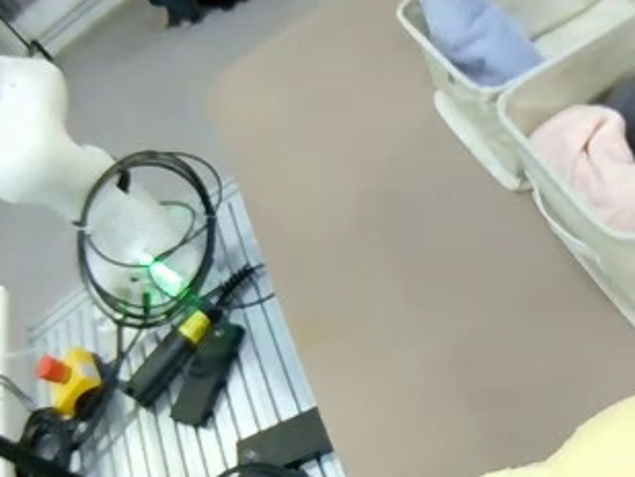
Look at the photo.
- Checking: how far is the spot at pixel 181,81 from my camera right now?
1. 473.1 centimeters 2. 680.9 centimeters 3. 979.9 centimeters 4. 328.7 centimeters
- 4. 328.7 centimeters
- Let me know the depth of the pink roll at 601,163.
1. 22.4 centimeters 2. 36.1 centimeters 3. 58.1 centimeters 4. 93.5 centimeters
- 3. 58.1 centimeters
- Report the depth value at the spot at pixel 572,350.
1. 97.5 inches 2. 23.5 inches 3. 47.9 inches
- 2. 23.5 inches
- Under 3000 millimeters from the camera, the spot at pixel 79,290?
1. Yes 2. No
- 1. Yes
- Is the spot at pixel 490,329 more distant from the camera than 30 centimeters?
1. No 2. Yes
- 2. Yes
